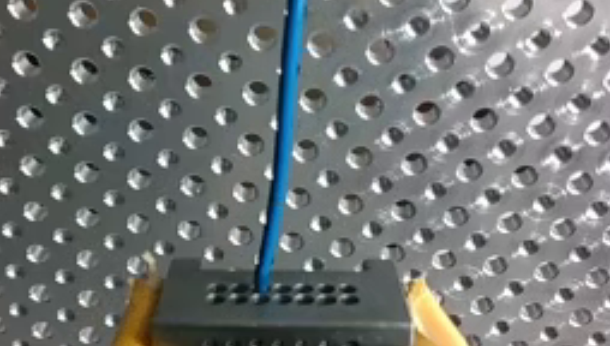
Estimate depth: the grey connector at (282, 311). Answer in millimetres. Roughly is fine.
117mm
Any idea how far the point at (70, 147) is from the grey connector at (282, 311) in millimetres? Roughly is fine.
172mm
Distance of the point at (181, 183) relative to the point at (591, 248) in millimetres? Roughly is fine.
159mm
